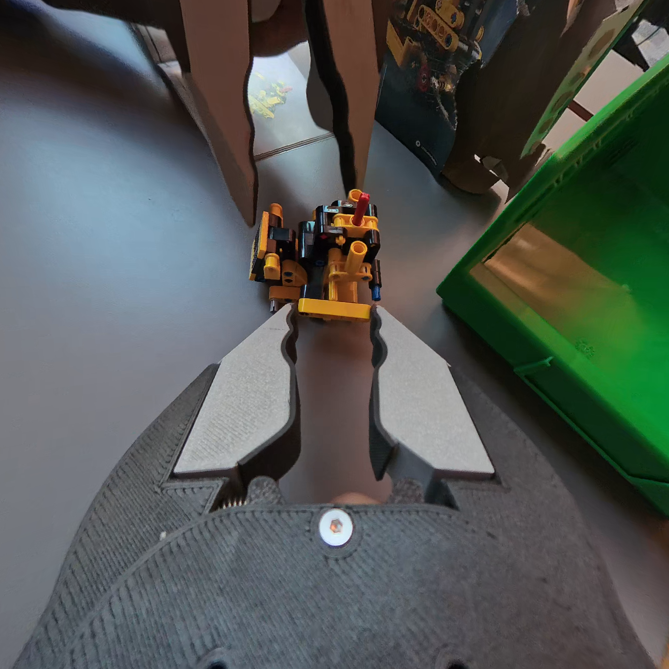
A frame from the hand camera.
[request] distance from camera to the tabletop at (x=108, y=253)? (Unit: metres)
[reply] That's 0.169 m.
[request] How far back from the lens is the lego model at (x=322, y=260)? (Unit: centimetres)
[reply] Looks like 15.0 cm.
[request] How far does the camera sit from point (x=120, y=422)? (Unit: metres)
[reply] 0.141 m.
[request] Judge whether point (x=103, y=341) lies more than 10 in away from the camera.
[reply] no
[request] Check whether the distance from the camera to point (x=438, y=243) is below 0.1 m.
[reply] no
